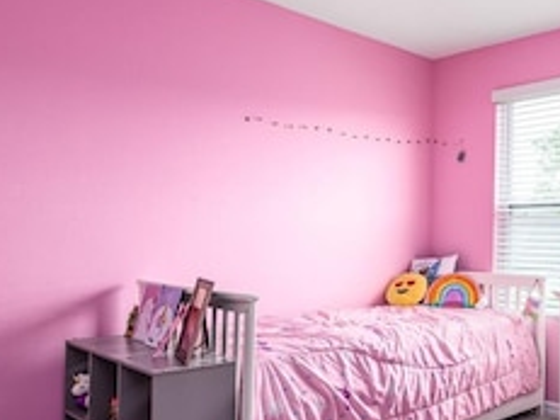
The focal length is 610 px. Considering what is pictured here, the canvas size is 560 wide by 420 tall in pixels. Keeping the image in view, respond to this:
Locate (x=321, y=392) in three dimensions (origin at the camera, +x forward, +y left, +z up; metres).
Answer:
(2.58, -0.19, -0.75)

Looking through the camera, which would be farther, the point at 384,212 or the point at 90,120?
the point at 384,212

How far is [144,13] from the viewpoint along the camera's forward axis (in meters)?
3.39

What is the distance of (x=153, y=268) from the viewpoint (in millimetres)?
3365

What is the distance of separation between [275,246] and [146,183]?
78cm

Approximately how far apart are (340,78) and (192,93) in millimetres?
990

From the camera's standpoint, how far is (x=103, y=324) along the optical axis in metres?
3.24

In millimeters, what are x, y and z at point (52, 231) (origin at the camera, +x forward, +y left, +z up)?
(3141, 919, -104)

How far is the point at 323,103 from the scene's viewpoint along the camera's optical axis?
3.94 meters

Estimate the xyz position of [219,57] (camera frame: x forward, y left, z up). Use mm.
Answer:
(3587, 261, 818)

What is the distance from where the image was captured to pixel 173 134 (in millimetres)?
3441

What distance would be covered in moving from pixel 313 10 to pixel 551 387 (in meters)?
2.72

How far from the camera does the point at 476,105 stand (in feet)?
13.5

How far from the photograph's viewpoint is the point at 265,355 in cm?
255

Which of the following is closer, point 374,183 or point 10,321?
point 10,321

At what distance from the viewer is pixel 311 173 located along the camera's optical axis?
3894mm

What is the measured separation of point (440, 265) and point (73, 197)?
2.21m

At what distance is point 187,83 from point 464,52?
6.38 ft

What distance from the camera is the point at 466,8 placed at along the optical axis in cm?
342

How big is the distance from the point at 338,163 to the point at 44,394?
1.97 m
